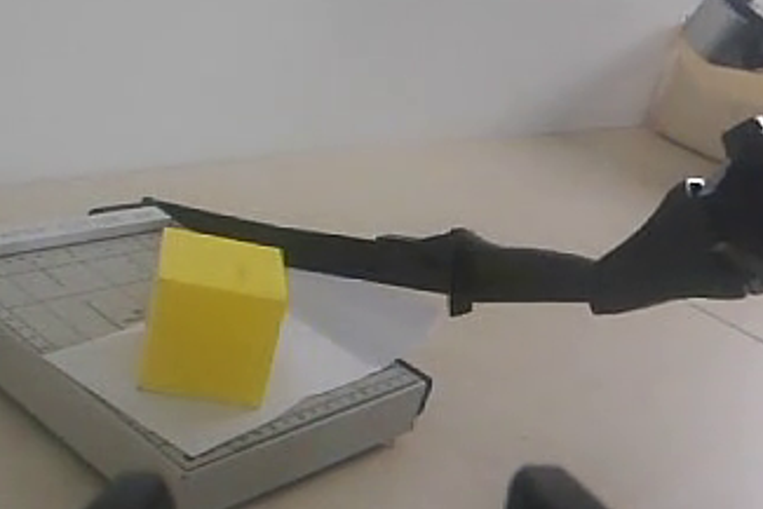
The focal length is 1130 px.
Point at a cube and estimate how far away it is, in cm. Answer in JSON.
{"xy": [212, 315], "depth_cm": 52.1}
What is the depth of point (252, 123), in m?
0.955
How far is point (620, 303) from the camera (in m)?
0.531
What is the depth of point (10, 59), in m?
0.755
